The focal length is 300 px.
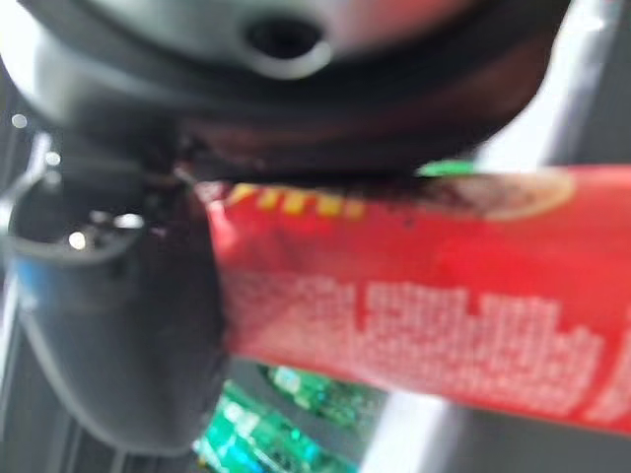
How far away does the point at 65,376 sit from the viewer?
0.063 m

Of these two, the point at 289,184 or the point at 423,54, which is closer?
the point at 423,54

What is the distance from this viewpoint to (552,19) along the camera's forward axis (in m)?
0.042

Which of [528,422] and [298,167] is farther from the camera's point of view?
[528,422]

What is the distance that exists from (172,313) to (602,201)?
0.098m

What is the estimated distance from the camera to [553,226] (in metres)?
0.067

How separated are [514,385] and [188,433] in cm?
8.3

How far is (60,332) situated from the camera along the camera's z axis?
2.26 inches

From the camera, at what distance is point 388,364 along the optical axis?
77 millimetres

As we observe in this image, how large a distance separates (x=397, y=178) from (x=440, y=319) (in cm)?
3.7

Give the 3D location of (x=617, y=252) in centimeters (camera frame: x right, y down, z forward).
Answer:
(6.4, 0.1, 6.2)

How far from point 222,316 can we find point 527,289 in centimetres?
7.4

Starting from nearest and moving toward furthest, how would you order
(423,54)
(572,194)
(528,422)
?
(423,54) → (572,194) → (528,422)

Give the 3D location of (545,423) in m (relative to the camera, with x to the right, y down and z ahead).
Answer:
(0.104, 0.079, 0.133)

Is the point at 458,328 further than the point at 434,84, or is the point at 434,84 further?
the point at 458,328

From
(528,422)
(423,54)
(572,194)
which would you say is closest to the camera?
(423,54)

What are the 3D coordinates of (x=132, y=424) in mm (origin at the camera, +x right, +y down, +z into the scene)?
(-43, 42, 70)

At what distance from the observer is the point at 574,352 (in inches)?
2.57

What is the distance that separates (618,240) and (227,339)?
0.095 m

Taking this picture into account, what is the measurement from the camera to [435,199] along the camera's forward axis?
0.243 feet

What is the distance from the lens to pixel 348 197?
0.245 feet

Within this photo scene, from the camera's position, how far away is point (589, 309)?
0.065 metres

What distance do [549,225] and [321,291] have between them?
2.13 inches
